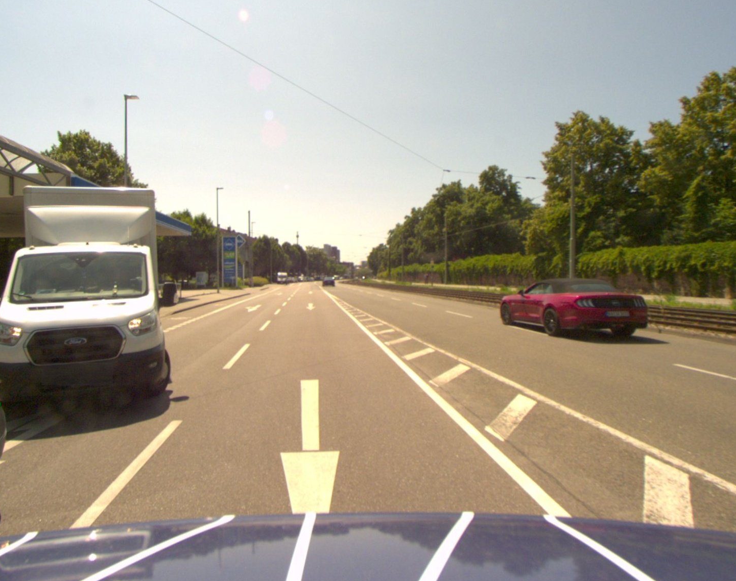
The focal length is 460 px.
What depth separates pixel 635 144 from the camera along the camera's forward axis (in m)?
39.6

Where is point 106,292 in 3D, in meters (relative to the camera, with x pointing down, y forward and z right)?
(0.04, 6.72, -4.07)

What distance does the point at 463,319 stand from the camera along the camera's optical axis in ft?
57.2

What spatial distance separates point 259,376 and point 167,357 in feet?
11.2

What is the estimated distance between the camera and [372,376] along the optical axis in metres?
7.75

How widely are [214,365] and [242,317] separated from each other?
10.7 meters

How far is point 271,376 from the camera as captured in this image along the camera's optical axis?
7.89 m

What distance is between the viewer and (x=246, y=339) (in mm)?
12464

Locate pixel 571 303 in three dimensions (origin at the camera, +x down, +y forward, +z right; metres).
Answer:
(0.29, 11.20, 4.48)

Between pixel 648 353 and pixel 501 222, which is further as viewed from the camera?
pixel 501 222

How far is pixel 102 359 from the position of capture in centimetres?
494

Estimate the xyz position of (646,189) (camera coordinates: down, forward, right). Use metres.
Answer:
(-7.33, 36.14, 19.59)

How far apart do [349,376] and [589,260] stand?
109ft

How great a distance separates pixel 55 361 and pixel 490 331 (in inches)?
446

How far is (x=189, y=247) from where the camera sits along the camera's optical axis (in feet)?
200

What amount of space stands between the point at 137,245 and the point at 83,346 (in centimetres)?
307

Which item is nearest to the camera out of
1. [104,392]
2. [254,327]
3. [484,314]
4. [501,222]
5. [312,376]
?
[104,392]

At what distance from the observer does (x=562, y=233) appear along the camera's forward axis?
4006 centimetres

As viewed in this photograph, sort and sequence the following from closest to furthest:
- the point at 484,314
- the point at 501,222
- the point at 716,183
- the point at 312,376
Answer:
the point at 312,376 → the point at 484,314 → the point at 716,183 → the point at 501,222

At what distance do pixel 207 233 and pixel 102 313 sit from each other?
62.0m

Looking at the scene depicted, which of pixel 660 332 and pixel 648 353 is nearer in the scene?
pixel 660 332

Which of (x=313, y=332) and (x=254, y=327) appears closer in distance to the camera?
(x=313, y=332)

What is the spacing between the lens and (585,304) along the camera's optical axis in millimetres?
10601
